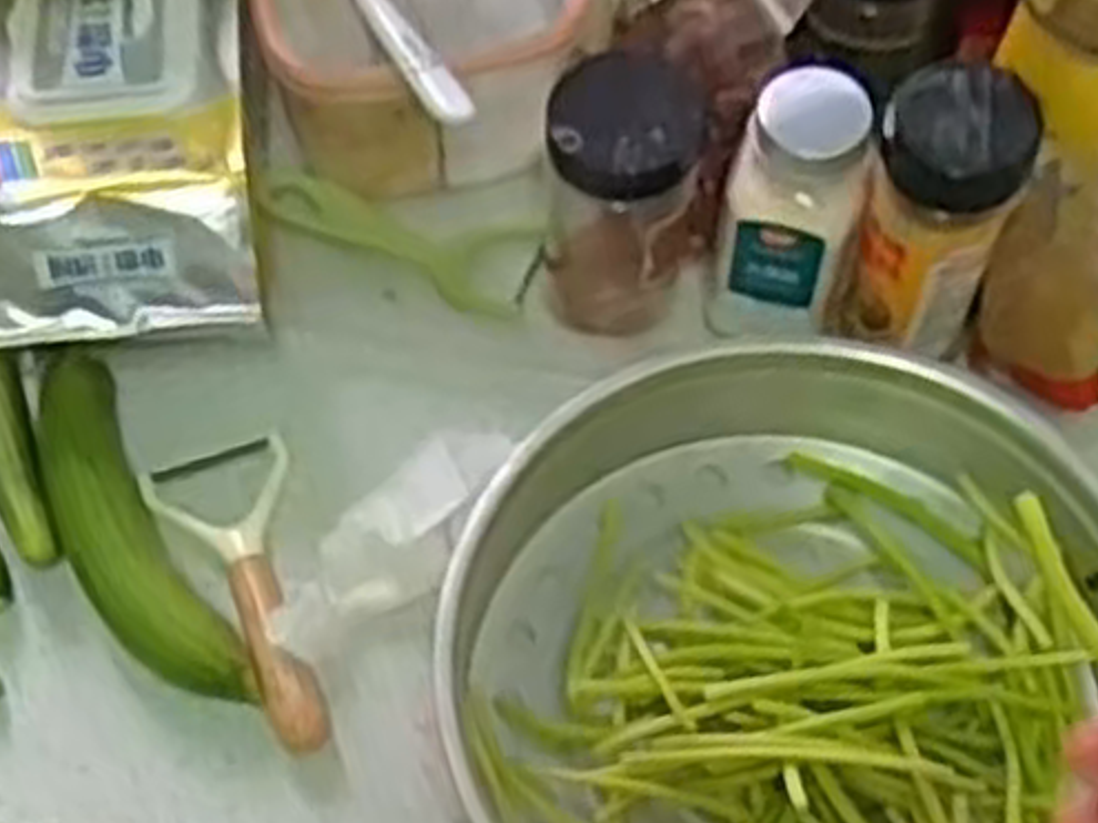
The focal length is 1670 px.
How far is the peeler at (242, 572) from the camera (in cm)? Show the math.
Edge pixels: (144, 476), (317, 752)
True size ≈ 12.8 cm
Size in the image = √((317 - 144)² + (752 - 476)²) = 326 px
Depth = focal length × true size / size in the image = 1670 × 12.8 / 326 = 65.6 cm
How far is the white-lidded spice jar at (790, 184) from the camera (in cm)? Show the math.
Edge pixels: (826, 67), (759, 338)
True size ≈ 11.0 cm
Size in the image = √((826 - 759)² + (338 - 67)²) = 279 px
Depth = focal length × true size / size in the image = 1670 × 11.0 / 279 = 65.8 cm
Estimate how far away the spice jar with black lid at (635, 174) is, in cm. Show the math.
Edge pixels: (624, 45), (624, 337)
True size ≈ 11.7 cm
Size in the image = 337 - 45 = 292 px
Depth = focal length × true size / size in the image = 1670 × 11.7 / 292 = 66.9 cm
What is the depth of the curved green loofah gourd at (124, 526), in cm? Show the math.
Edge pixels: (48, 354), (220, 700)
True size ≈ 15.3 cm
Size in the image = √((220 - 48)² + (700 - 354)²) = 386 px
Depth = focal length × true size / size in the image = 1670 × 15.3 / 386 = 66.2 cm
